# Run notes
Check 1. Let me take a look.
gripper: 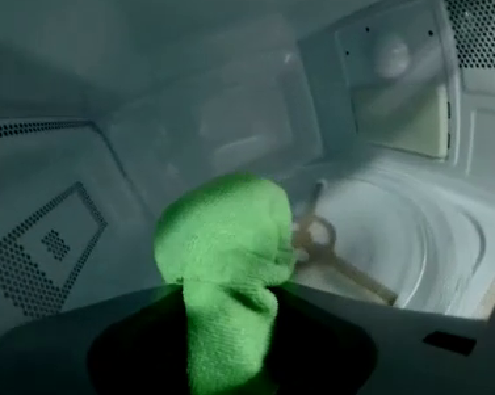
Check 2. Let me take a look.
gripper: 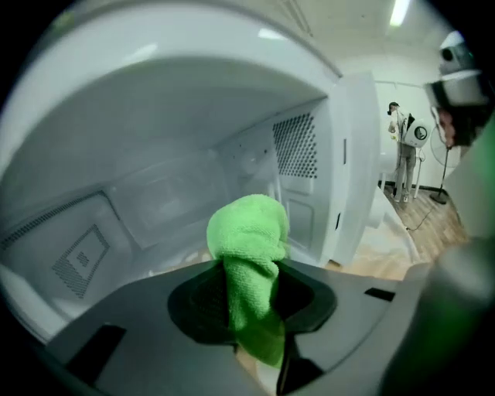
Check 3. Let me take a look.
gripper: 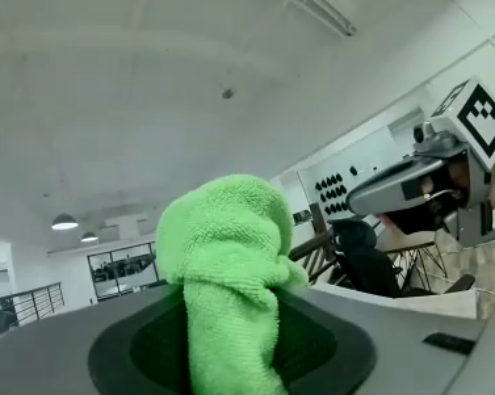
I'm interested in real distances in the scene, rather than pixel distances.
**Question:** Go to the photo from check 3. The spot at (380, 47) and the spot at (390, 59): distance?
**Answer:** 23.1 cm

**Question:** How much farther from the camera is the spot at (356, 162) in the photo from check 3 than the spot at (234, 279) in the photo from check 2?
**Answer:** 439.1 cm

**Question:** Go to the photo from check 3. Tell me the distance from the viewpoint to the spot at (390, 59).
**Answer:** 205.6 cm

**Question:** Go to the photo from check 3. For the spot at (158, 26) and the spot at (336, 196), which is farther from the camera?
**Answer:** The spot at (336, 196)

